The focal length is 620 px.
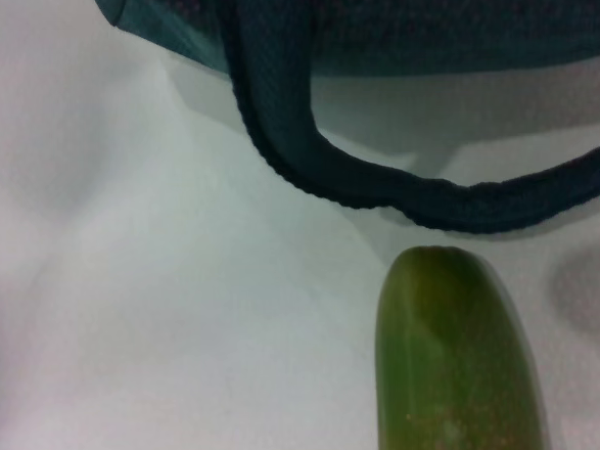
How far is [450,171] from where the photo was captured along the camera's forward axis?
22.7cm

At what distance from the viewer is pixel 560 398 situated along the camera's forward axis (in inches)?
7.80

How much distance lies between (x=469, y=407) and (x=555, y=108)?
0.117 m

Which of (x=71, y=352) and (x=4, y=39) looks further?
(x=4, y=39)

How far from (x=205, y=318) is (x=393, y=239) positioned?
0.076 metres

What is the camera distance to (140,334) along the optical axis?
9.39 inches

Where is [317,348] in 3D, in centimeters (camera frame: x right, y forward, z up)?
(0.6, 22.4, -4.5)

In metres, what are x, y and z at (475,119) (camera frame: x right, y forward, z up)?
(0.066, 0.231, 0.040)

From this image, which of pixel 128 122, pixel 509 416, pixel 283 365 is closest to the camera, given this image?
pixel 509 416

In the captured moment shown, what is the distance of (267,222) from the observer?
24.2cm

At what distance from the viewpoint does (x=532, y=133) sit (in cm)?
22.5

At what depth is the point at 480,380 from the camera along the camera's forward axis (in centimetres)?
17.5

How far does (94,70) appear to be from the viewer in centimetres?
27.8

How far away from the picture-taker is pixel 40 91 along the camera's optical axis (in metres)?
0.280

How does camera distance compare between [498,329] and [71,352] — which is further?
[71,352]

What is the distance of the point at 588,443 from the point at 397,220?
0.313 ft

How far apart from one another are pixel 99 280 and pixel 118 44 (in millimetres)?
108

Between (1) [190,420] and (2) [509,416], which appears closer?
(2) [509,416]

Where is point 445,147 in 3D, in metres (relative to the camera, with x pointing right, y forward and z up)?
(0.054, 0.230, 0.029)

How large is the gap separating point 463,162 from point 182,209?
11.1 cm

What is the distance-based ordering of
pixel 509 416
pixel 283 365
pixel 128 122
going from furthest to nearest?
pixel 128 122, pixel 283 365, pixel 509 416

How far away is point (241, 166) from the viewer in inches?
9.89
